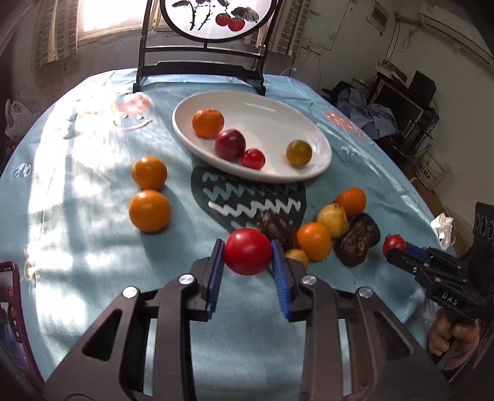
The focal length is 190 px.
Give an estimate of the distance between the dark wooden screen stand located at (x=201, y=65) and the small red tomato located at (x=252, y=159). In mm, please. 400
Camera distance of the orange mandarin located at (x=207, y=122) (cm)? 24.3
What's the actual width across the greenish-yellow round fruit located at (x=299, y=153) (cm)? 3.8
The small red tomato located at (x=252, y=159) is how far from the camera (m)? 0.221
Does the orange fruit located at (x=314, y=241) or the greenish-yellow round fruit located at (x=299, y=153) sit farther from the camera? greenish-yellow round fruit
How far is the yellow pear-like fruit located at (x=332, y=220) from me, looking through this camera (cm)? 18.8
